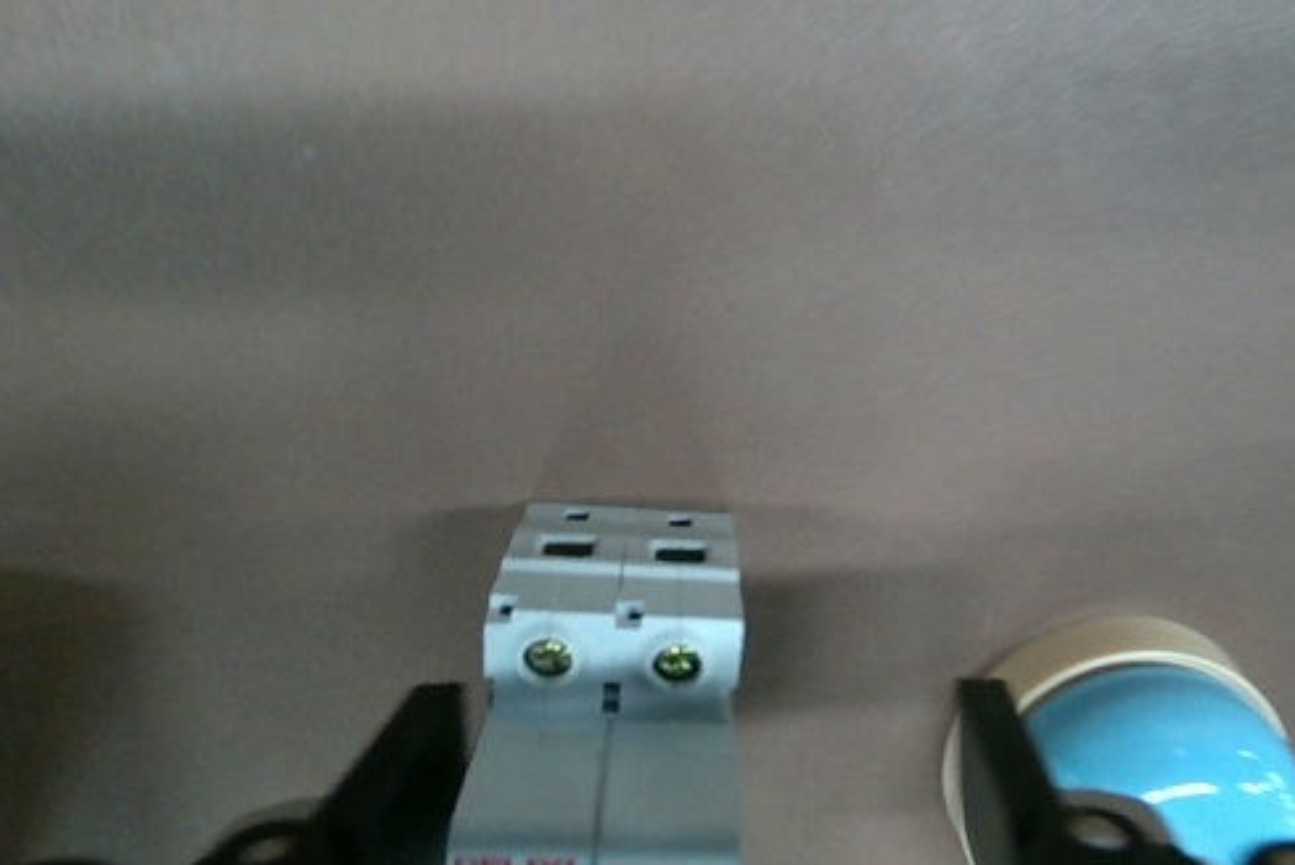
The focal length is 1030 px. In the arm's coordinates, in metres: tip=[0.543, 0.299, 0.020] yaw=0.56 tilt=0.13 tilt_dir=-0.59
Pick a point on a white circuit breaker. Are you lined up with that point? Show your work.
White circuit breaker: at (603, 765)
Where the gripper would land: (710, 715)
Gap right in the picture ≈ -0.014 m
Gap up in the picture ≈ 0.011 m, after correcting for the viewing angle (in raw pixels, the point is below the landing spot)
Picture right, in the arm's axes = (cos(yaw), sin(yaw)) = (cos(0.56), sin(0.56)) = (0.847, 0.531)
Picture up, in the arm's axes = (-sin(yaw), cos(yaw)) = (-0.531, 0.847)
Move = gap right × picture right + gap up × picture up = -0.014 × (0.847, 0.531) + 0.011 × (-0.531, 0.847) = (-0.018, 0.002) m
Target = tip + move = (0.543, 0.299) + (-0.018, 0.002) = (0.525, 0.301) m
Distance to move = √((-0.018)² + 0.002²) = 0.018 m
Lined up (within 0.02 m)? 0.018 < 0.02, so yes
